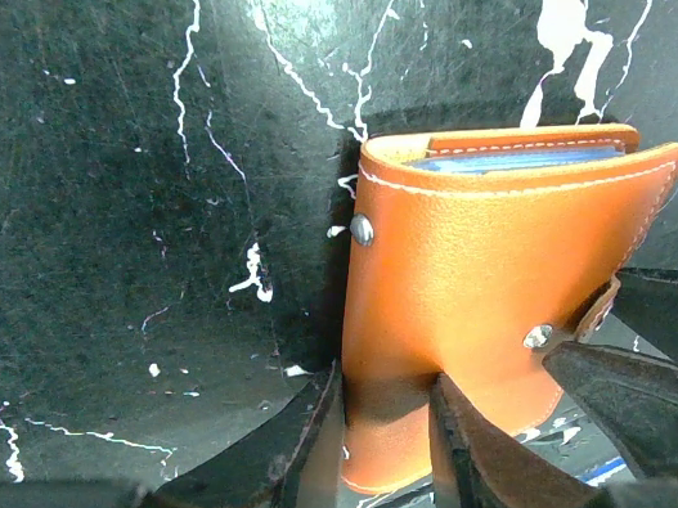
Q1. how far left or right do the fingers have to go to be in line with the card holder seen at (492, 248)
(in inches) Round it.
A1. right by 1

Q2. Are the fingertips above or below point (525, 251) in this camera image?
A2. below

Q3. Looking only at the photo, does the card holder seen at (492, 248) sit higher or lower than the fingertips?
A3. higher

